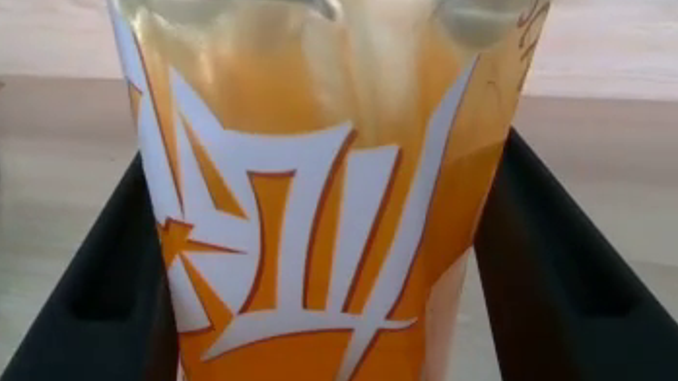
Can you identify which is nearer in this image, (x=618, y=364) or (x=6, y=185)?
(x=618, y=364)

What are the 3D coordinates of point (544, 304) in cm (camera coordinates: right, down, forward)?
(2.7, 1.5, 8.8)

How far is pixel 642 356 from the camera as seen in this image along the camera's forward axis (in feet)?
0.259

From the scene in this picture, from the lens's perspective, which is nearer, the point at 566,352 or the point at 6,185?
the point at 566,352

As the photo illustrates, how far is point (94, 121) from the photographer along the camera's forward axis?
53.2cm

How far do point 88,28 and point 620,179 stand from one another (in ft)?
1.572

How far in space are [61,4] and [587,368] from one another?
619 millimetres

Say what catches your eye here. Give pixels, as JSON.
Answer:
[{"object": "orange drink bottle", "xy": [325, 251]}]

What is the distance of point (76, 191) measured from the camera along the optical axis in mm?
429

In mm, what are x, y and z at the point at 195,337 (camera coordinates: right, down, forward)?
(-20, 21, 89)

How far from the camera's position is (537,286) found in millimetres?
90

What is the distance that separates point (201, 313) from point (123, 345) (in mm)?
13

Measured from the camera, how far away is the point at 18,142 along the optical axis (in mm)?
505

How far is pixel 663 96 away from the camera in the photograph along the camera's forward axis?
507mm

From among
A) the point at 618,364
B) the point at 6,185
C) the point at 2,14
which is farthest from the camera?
the point at 2,14

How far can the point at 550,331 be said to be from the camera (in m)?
0.085

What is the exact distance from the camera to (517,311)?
0.098m

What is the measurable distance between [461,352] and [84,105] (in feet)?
1.379
